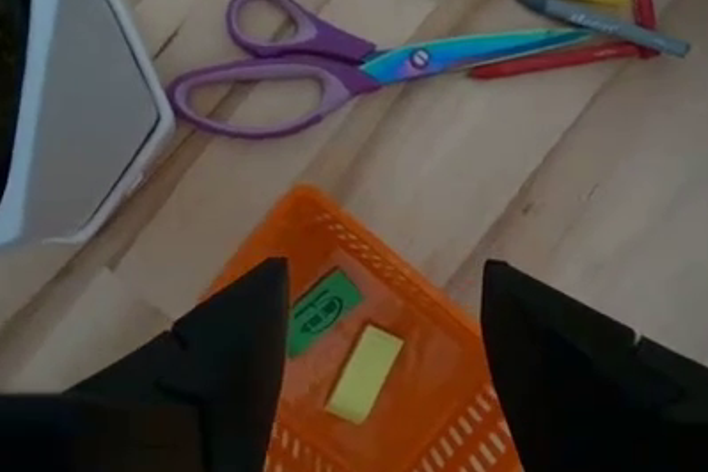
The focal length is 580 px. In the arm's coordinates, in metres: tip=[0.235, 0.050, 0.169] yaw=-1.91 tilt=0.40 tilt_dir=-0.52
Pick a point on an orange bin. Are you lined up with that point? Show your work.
Orange bin: at (435, 400)
Spot straight below the gripper: (335, 248)
Gap right in the picture ≈ 0.052 m
Gap up in the picture ≈ -0.077 m
Picture right, in the arm's axes = (cos(yaw), sin(yaw)) = (cos(-1.91), sin(-1.91)) = (-0.333, -0.943)
Picture up, in the arm's axes = (-sin(yaw), cos(yaw)) = (0.943, -0.333)
Move = gap right · picture right + gap up · picture up = 0.052 · (-0.333, -0.943) + (-0.077) · (0.943, -0.333) = (-0.090, -0.023) m
Target = tip + move = (0.235, 0.050) + (-0.090, -0.023) = (0.145, 0.027) m
Length of the move = √((-0.090)² + (-0.023)²) = 0.093 m
Lined up (within 0.02 m)? 0.093 ≥ 0.02, so no
